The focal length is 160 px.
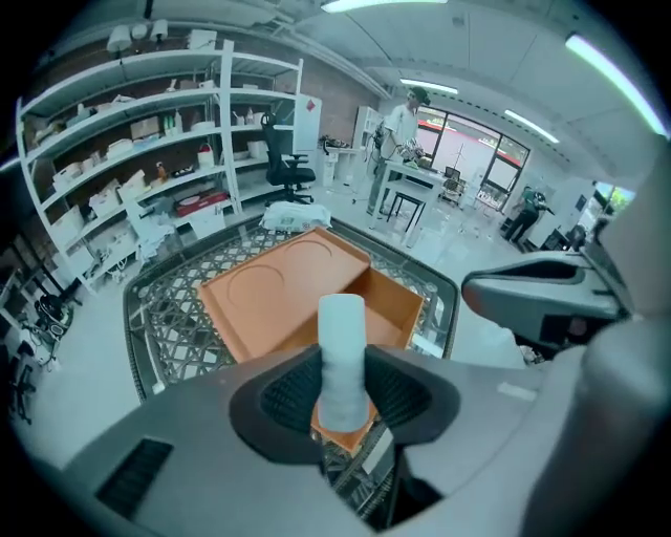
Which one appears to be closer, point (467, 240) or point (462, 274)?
point (462, 274)

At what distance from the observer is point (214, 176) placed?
168.6 cm

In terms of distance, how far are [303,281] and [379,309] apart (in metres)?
0.155

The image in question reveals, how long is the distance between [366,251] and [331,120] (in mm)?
3906

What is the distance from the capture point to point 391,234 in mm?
1865

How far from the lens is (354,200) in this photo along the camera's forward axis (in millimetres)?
2441

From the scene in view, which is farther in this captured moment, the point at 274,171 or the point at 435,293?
the point at 274,171

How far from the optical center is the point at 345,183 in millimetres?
3194

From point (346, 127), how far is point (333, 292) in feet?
14.915

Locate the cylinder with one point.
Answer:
(341, 357)

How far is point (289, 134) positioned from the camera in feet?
5.825

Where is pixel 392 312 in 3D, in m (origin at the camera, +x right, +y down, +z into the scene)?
(0.100, 0.083, 0.279)

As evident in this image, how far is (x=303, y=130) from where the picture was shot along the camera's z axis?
1.864m

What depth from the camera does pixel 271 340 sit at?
15.7 centimetres

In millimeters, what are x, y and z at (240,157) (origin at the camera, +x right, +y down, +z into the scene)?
(-1252, -1407, 1594)

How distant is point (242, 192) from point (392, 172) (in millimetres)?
1946

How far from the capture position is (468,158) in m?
3.069

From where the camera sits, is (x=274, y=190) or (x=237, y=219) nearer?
(x=237, y=219)
